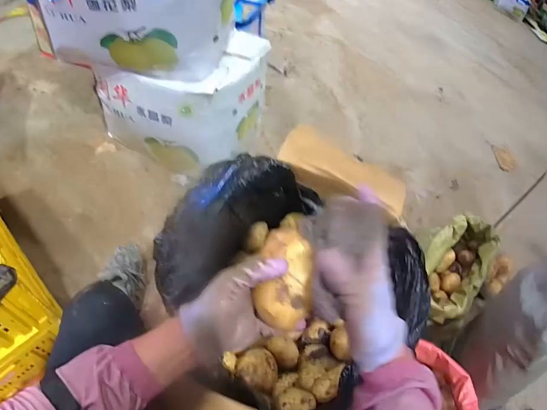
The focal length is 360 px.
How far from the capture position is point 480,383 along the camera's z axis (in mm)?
669

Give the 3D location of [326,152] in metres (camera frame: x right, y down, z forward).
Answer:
(0.115, -0.109, 0.760)

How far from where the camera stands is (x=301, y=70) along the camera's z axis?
151.3 cm

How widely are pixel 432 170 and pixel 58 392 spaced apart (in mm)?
1423

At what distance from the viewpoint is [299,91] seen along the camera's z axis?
56.35 inches

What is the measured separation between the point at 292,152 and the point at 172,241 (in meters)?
0.299

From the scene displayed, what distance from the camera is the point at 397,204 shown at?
0.719 metres

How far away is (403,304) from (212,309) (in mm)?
428

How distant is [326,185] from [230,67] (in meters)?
0.406

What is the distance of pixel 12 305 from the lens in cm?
42.6

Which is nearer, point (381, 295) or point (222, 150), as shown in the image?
point (381, 295)

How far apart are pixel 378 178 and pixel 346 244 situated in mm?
449

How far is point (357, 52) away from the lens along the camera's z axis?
5.802ft

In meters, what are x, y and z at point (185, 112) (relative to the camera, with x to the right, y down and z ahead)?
(-0.209, -0.228, 0.840)

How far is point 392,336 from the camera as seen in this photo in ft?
1.048

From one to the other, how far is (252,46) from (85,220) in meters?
0.697

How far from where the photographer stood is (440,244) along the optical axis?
81.3 cm

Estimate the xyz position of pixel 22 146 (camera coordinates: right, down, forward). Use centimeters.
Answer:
(-86.8, -21.2, 102.7)

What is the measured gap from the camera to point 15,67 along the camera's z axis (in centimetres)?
123.6
